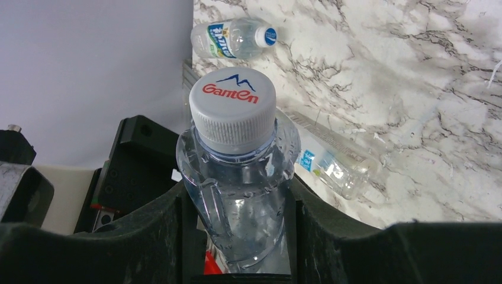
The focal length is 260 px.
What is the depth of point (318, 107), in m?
0.400
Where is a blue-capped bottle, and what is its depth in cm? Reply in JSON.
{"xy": [232, 38], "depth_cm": 40.5}
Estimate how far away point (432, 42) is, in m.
0.256
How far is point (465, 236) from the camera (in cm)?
3.3
